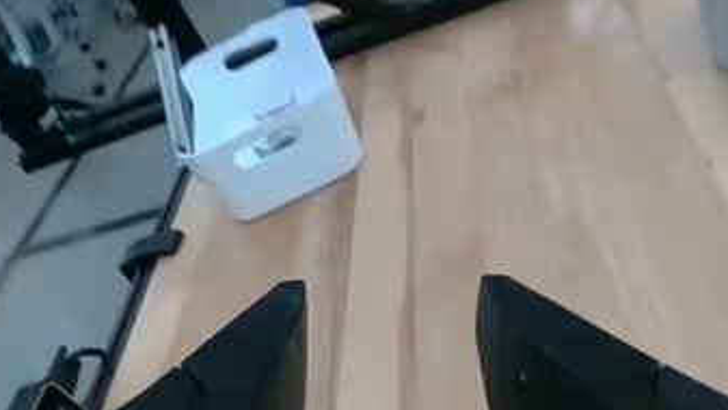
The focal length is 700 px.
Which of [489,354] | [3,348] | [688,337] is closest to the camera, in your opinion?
[489,354]

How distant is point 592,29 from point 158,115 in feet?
1.563

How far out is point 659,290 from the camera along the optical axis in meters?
0.380

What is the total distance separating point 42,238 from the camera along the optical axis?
260.5 cm

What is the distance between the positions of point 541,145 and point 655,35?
13.9 centimetres

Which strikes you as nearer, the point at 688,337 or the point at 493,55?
the point at 688,337

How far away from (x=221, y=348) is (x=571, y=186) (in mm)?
414

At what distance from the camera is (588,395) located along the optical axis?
2.80 inches

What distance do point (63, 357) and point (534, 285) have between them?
0.325 meters

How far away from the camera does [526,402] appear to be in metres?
0.088

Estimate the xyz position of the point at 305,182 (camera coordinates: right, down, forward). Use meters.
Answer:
(-0.048, -0.019, 0.565)

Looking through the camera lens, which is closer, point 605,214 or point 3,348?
point 605,214

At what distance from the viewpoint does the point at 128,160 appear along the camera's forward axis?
281.4 centimetres

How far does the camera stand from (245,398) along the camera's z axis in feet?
0.219

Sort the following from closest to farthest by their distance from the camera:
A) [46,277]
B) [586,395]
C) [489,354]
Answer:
[586,395], [489,354], [46,277]

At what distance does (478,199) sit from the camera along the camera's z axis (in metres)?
0.488

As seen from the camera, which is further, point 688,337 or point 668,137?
point 668,137

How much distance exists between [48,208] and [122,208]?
18.92 inches

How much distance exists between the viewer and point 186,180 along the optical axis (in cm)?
67.6

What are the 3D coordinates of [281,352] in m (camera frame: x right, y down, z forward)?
(-0.009, 0.016, 0.078)

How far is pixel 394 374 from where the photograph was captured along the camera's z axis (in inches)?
16.05

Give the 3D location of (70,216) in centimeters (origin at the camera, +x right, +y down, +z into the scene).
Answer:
(-113.6, 4.6, 263.0)

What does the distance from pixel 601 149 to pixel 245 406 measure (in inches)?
17.62
